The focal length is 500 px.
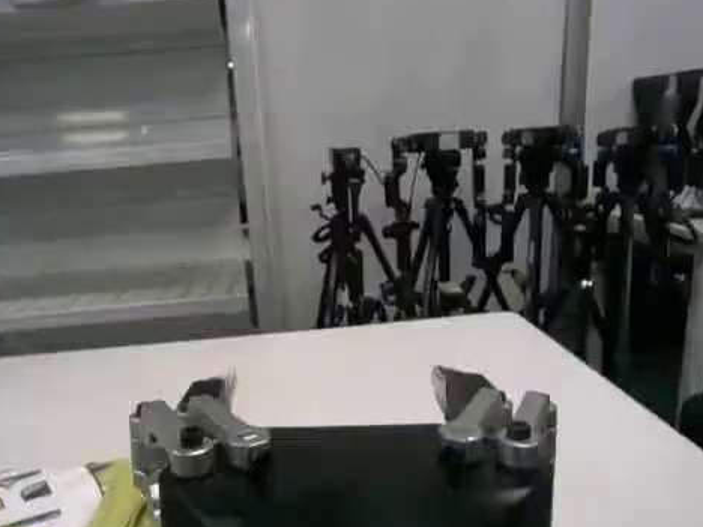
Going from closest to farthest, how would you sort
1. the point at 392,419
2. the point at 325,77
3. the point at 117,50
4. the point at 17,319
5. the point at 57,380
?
the point at 392,419 < the point at 57,380 < the point at 17,319 < the point at 117,50 < the point at 325,77

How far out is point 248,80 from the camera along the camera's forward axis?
1.016 metres

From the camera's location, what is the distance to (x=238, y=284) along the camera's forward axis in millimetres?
1307

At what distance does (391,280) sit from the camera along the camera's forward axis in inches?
53.69

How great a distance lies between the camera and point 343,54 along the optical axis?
166.5 cm

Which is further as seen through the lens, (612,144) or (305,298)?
(305,298)

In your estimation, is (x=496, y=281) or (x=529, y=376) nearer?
(x=529, y=376)

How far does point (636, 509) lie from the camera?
381 mm

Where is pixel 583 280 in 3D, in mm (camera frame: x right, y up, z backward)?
(586, -43, -1283)

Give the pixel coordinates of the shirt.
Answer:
[51, 506]

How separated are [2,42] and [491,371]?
5.029 ft

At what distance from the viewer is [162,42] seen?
144.7 cm

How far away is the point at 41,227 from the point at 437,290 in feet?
3.950

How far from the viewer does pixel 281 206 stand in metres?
1.701

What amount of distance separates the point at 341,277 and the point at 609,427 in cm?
85.7

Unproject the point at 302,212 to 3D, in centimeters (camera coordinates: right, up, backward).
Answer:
(-17.0, 17.5, -171.8)

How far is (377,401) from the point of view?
56.2cm

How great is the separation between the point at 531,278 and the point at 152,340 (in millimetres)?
1159
